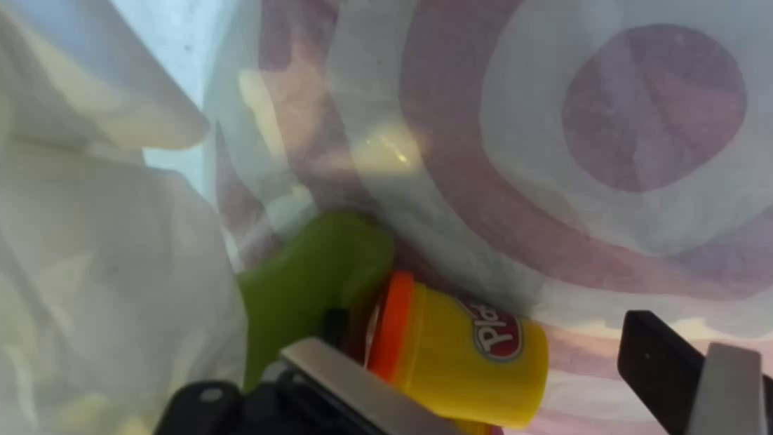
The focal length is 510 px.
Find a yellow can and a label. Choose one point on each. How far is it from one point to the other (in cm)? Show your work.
Yellow can: pixel (458, 353), depth ≈ 16.4 cm
Label: pixel (495, 323), depth ≈ 17.6 cm
Gap across the image ≈ 1.6 cm
Depth gap = 17.6 - 16.4 = 1.2 cm
Distance = √(gap across the image² + depth gap²) = √(1.6² + 1.2²) = 2.0 cm
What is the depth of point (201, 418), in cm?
9.4
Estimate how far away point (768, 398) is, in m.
0.109
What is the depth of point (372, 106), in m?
0.156
